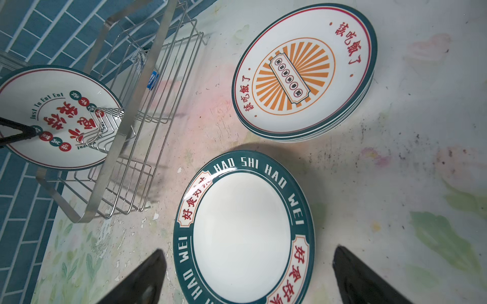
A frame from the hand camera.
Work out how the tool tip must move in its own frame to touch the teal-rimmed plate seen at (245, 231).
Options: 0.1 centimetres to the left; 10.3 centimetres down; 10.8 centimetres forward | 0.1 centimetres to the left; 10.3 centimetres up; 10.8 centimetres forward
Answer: 0.1 centimetres to the left; 10.3 centimetres down; 10.8 centimetres forward
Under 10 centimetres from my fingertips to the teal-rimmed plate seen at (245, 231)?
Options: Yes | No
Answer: No
